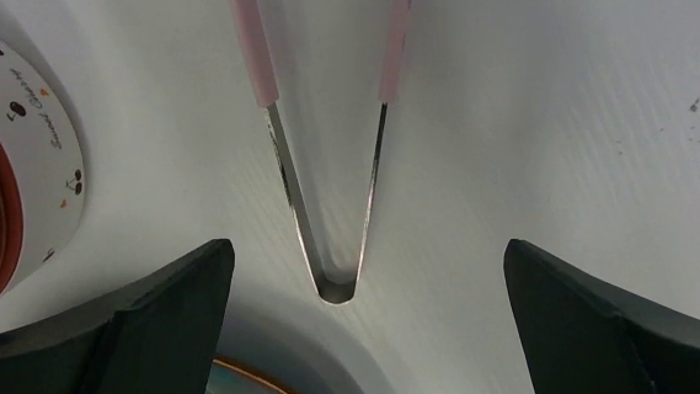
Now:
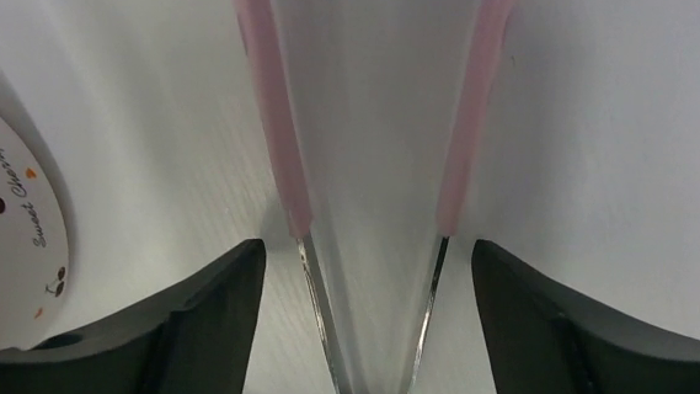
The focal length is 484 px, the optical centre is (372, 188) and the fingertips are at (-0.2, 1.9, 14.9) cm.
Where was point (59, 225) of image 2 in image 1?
[72, 135]
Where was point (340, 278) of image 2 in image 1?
[301, 155]
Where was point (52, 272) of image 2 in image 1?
[70, 171]
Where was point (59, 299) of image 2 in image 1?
[80, 197]
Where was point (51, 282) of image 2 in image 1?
[70, 179]
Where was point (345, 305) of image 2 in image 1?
[309, 181]
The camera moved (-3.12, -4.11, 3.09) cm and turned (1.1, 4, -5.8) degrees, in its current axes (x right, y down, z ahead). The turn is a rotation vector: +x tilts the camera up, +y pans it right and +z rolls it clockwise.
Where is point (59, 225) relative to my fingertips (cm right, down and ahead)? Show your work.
In image 1: (72, 135)
Lens distortion: small
Without the rotation = (72, 135) rotated by (-1.1, -4, 5.8) degrees = (31, 109)
Disparity in y = 109 - 225 = -116 px
Pixels from centre = 109 - 188 = -79 px
Depth = (focal length * move down - pixels from centre * move ahead) / disparity = (484 * (-4.11) - (-79) * 3.09) / (-116) = (-1989.24 - (-244.11)) / (-116) = -1745.13 / (-116) = 15.0 cm
Right of the camera = (x - centre x) * depth / focal length = (59 - 372) * 15.0 / 484 = -9.7 cm
Down from the camera = (y - centre y) * depth / focal length = (225 - 188) * 15.0 / 484 = 1.1 cm
From the fingertips = (right, down, depth) - fingertips = (-9.7, 1.1, 15.0) - (-0.2, 1.9, 14.9) = (-9.5, -0.8, 0.1) cm
Would closing now pinch that exact spot? no
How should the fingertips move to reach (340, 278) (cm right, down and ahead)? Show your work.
In image 1: (301, 155)
Lens distortion: small
Without the rotation = (301, 155) rotated by (-1.1, -4, 5.8) degrees = (270, 155)
Disparity in y = 155 - 278 = -123 px
Pixels from centre = 155 - 188 = -33 px
Depth = (focal length * move down - pixels from centre * move ahead) / disparity = (484 * (-4.11) - (-33) * 3.09) / (-123) = (-1989.24 - (-101.97)) / (-123) = -1887.27 / (-123) = 15.3 cm
Right of the camera = (x - centre x) * depth / focal length = (340 - 372) * 15.3 / 484 = -1.0 cm
Down from the camera = (y - centre y) * depth / focal length = (278 - 188) * 15.3 / 484 = 2.8 cm
From the fingertips = (right, down, depth) - fingertips = (-1.0, 2.8, 15.3) - (-0.2, 1.9, 14.9) = (-0.8, 0.9, 0.4) cm
Would closing now pinch that exact spot? yes
